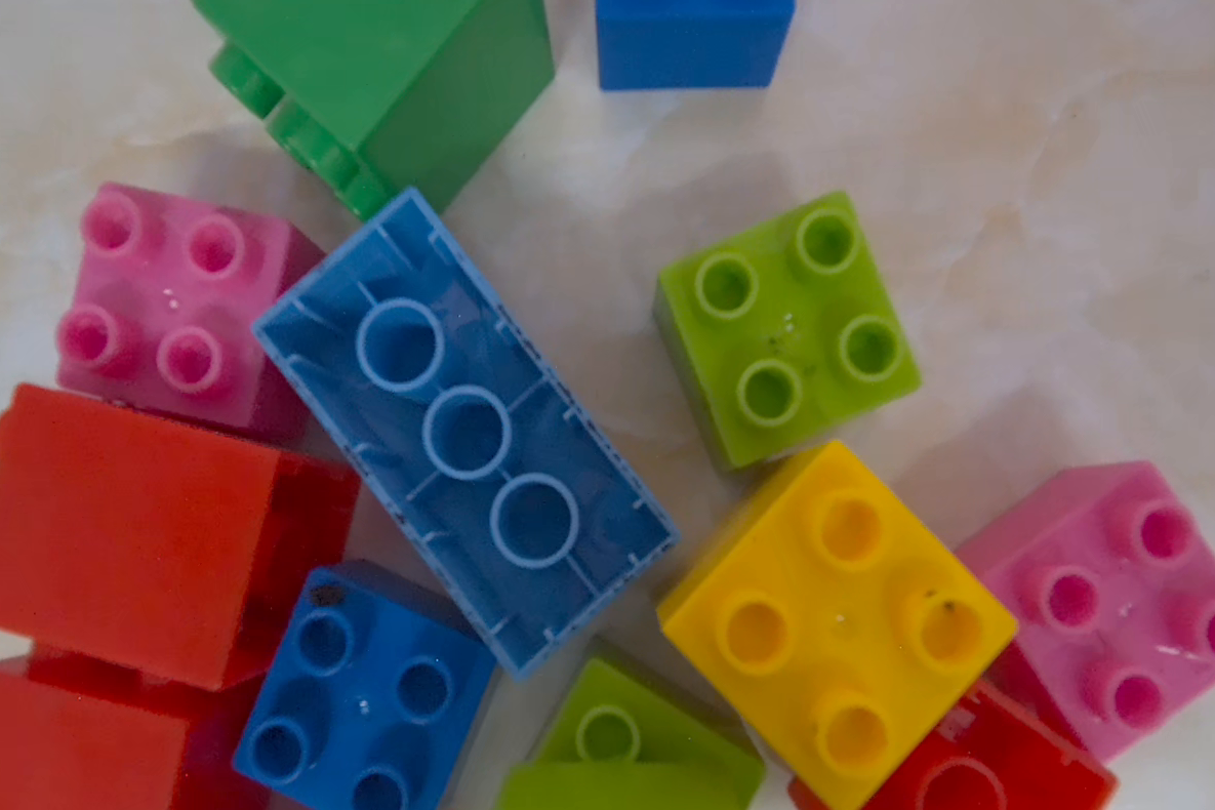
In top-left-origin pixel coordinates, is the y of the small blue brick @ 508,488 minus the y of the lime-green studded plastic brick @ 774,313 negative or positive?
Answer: Positive
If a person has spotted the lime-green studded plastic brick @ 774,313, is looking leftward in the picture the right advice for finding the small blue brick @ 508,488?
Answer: Yes
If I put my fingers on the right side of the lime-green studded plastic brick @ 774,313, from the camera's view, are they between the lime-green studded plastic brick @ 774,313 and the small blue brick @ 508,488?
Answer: No
